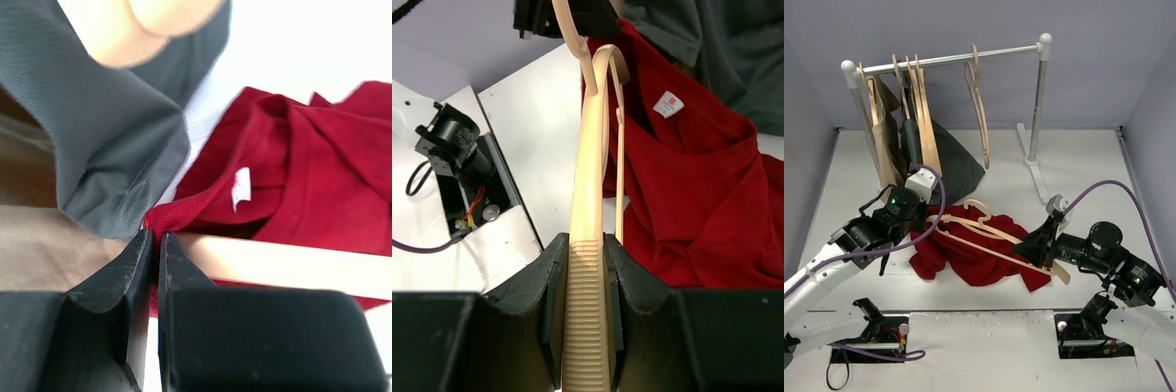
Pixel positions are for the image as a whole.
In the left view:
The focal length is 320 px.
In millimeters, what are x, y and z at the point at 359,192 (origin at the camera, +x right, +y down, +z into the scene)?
(141, -3, 290)

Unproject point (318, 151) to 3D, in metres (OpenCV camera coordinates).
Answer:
(0.108, -0.039, 0.291)

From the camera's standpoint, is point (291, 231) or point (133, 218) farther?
point (291, 231)

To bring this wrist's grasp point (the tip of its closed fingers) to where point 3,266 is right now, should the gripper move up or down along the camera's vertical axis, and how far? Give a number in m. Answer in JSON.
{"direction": "down", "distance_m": 0.040}

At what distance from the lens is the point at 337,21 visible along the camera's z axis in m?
0.394

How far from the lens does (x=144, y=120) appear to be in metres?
0.194

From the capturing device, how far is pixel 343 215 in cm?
27.8

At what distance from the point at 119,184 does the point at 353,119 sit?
22.1cm

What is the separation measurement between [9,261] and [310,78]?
0.373 metres

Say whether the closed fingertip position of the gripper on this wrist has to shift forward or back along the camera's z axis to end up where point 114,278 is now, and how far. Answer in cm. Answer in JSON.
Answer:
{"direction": "back", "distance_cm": 6.2}

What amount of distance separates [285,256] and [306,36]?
34.1cm

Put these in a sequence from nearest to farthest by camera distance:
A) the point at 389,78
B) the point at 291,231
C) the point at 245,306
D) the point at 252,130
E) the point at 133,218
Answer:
the point at 245,306 < the point at 133,218 < the point at 291,231 < the point at 252,130 < the point at 389,78

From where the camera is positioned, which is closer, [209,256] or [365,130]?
[209,256]

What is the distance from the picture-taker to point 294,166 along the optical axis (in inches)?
10.89

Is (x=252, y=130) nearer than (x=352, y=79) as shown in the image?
Yes

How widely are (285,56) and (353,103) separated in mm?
109

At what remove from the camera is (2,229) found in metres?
0.257

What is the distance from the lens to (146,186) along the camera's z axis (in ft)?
0.653

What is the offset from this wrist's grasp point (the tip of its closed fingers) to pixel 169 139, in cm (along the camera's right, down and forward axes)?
(0.2, -5.4, 4.9)

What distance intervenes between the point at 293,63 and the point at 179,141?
25.9cm

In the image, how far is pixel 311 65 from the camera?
388 mm

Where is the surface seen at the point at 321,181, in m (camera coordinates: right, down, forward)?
(0.107, -0.012, 0.283)

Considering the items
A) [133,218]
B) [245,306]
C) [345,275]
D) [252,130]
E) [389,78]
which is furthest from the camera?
[389,78]

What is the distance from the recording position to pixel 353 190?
29.0 cm

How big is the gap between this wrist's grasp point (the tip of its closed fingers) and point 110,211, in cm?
7.7

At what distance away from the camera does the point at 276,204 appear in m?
0.262

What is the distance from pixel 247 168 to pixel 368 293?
14.1 centimetres
